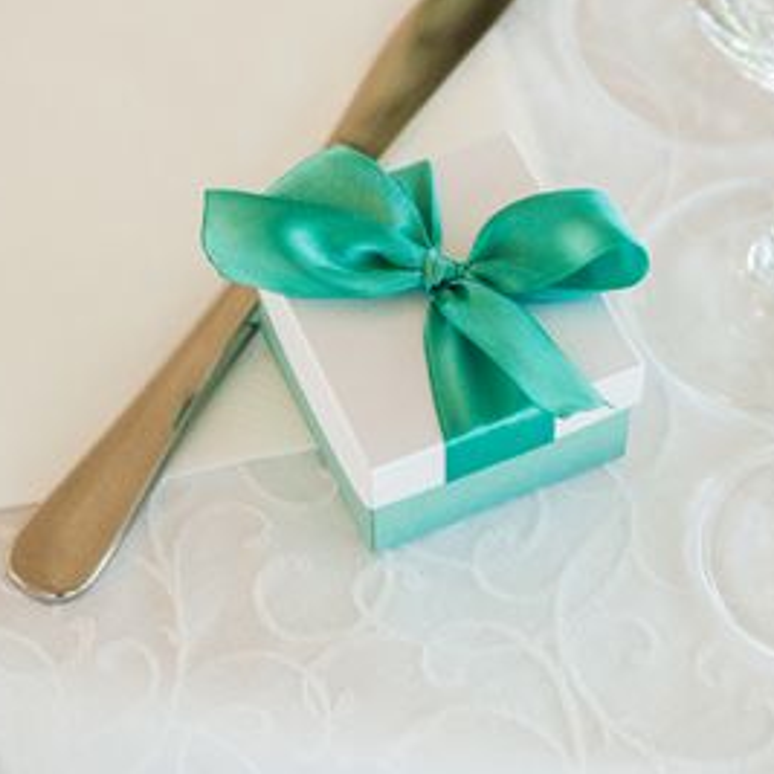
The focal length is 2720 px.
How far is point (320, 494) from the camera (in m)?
0.636
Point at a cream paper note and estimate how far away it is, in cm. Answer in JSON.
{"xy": [79, 157], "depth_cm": 68.5}
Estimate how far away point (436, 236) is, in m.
0.628
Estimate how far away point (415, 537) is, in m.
0.628
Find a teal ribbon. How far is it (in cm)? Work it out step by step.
Pixel: (465, 300)
Endpoints: (215, 189), (598, 398)
Size in the image = √((598 - 215)² + (398 - 189)²) = 436 px
Actual size ≈ 9.8 cm
Distance from the camera = focal length × actual size / size in the image = 2720 × 9.8 / 436 = 61.1 cm
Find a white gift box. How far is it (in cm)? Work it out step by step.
Pixel: (395, 384)
Endpoints: (337, 479), (537, 189)
Size in the image = √((537 - 337)² + (479 - 189)²) = 352 px
Actual size ≈ 8.0 cm
Distance from the camera = focal length × actual size / size in the image = 2720 × 8.0 / 352 = 61.8 cm
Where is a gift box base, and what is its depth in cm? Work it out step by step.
Pixel: (471, 485)
Endpoints: (337, 485), (624, 450)
Size in the image = √((624 - 337)² + (485 - 450)²) = 289 px
Actual size ≈ 6.7 cm
Distance from the camera = focal length × actual size / size in the image = 2720 × 6.7 / 289 = 63.1 cm
